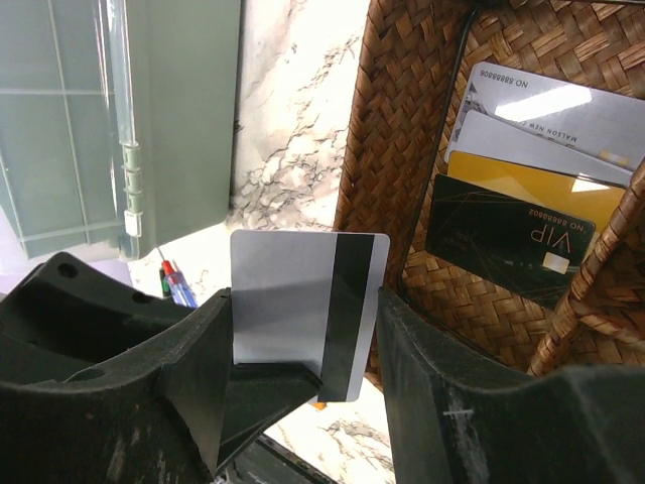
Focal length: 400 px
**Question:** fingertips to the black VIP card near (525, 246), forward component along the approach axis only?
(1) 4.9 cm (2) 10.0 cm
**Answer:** 1

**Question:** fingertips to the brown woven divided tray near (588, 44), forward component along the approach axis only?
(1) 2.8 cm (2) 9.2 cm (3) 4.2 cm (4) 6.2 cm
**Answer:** 2

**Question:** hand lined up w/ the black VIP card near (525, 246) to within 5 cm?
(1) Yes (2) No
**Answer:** 2

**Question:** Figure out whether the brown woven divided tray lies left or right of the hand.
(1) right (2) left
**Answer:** 1

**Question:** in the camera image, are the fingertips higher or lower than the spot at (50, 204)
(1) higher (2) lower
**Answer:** 2

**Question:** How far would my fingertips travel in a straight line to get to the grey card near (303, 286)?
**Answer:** 0.9 cm

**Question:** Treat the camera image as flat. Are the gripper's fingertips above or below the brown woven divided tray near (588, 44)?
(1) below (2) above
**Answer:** 1

